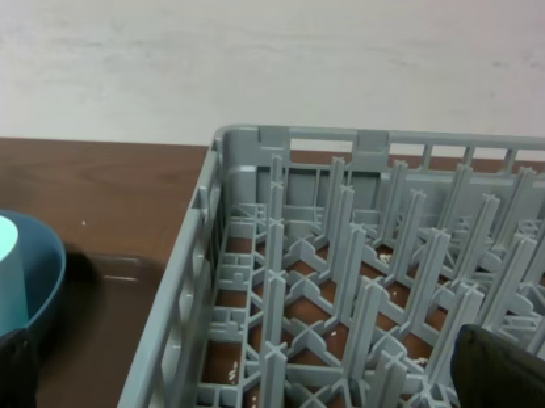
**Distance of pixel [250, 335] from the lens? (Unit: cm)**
about 29.9 cm

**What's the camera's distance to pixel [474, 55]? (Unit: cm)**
about 54.7 cm

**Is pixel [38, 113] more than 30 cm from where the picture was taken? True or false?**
true

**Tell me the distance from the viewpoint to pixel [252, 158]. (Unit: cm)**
about 41.0 cm

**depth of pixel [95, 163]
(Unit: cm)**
about 54.8 cm

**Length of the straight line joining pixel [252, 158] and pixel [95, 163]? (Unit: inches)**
about 10.1 in

